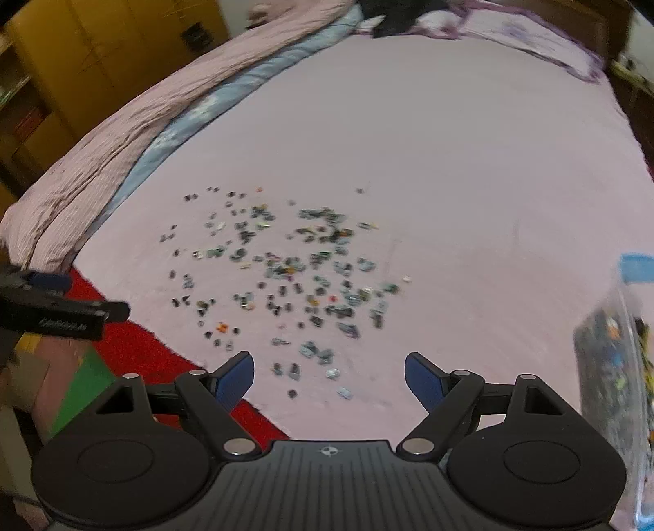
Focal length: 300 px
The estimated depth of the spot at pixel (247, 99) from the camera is 821 mm.
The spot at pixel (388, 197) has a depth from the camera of 466 mm.
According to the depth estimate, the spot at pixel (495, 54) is 800 mm from the camera.
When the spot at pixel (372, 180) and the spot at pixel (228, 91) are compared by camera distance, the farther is the spot at pixel (228, 91).
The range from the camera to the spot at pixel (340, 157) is 543 mm.
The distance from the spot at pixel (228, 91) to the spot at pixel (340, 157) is 570 mm.
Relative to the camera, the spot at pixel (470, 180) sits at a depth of 462 mm.
